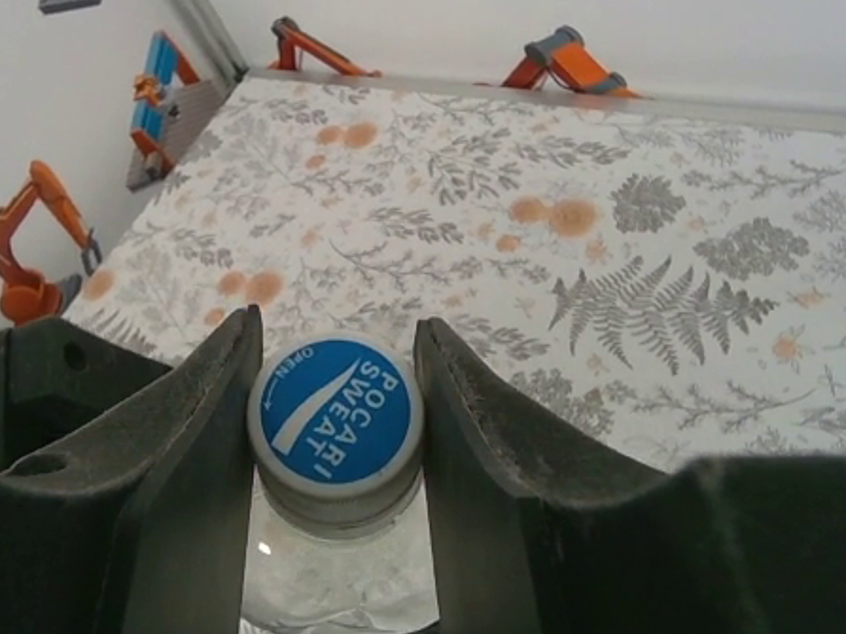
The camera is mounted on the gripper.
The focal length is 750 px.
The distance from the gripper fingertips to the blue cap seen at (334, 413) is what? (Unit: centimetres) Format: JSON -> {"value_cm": 3.0}
